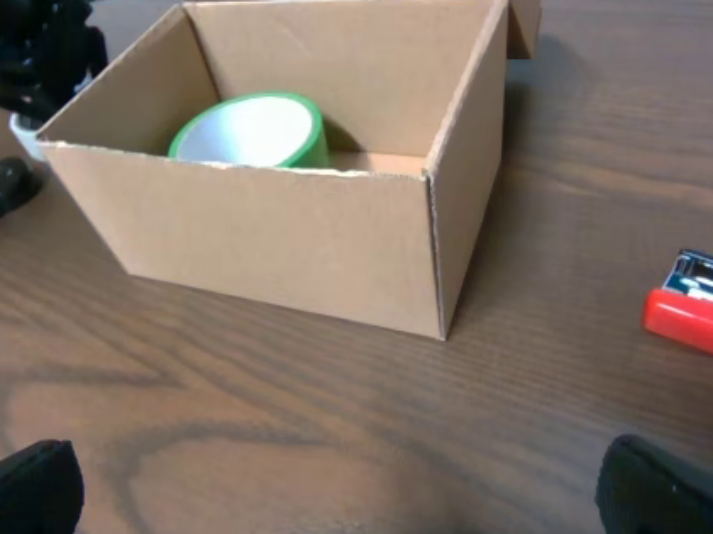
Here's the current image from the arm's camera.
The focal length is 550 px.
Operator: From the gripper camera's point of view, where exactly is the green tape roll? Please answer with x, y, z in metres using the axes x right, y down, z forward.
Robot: (-0.043, -0.091, 0.331)
